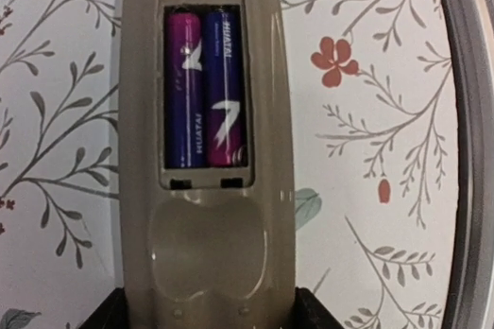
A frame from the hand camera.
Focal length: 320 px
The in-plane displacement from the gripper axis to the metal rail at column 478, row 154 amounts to 11.5 cm to the right and 3.6 cm up.
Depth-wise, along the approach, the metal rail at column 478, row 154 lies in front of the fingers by 3.1 cm.
